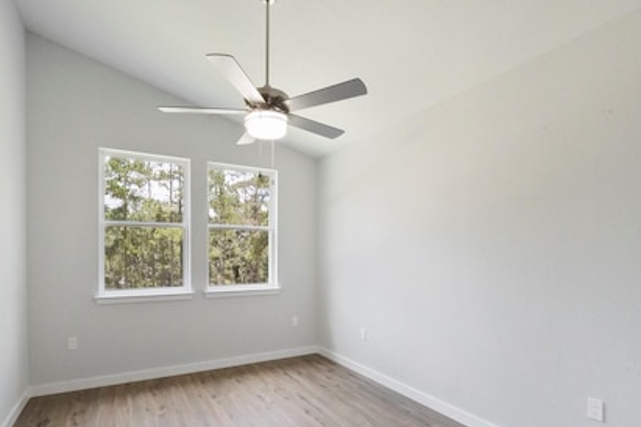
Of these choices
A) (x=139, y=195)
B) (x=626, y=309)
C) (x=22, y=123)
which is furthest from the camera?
(x=139, y=195)

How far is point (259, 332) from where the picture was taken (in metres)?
4.08

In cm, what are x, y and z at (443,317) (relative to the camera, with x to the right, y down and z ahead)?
(99, 87, 292)

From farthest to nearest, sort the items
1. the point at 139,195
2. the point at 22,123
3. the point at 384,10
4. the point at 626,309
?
the point at 139,195, the point at 22,123, the point at 384,10, the point at 626,309

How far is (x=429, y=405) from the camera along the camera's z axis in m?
2.92

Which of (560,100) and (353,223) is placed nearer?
(560,100)

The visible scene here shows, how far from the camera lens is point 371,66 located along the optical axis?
2846 millimetres

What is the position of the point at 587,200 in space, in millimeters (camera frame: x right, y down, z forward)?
(1507, -48, 2183)

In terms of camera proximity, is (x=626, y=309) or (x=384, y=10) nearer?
(x=626, y=309)

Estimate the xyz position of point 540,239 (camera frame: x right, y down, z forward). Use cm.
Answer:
(138, 19, 237)

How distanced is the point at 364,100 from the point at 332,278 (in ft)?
6.64

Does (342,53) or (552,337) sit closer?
(552,337)

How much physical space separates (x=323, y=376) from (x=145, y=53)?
3.47 metres

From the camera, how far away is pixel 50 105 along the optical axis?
3288 millimetres

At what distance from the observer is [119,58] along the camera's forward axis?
3.43 meters

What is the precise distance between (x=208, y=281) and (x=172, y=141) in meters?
1.52

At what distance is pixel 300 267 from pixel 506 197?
100 inches

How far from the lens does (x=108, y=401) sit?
2846 mm

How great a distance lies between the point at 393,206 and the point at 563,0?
1.84 meters

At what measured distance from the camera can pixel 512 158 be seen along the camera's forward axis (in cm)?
258

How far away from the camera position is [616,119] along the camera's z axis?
2.11 meters

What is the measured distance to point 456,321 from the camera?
2.81 metres

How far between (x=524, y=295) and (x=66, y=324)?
3.77 meters
